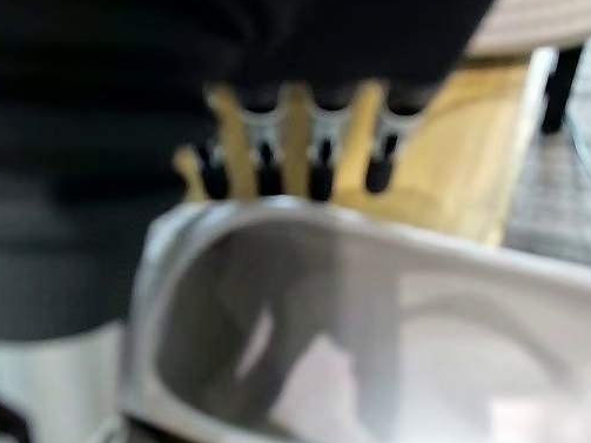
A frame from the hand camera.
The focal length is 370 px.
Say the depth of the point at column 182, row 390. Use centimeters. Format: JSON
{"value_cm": 13.2}

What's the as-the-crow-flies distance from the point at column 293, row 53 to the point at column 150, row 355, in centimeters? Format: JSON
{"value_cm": 9.7}

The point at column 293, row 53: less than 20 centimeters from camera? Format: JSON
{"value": true}

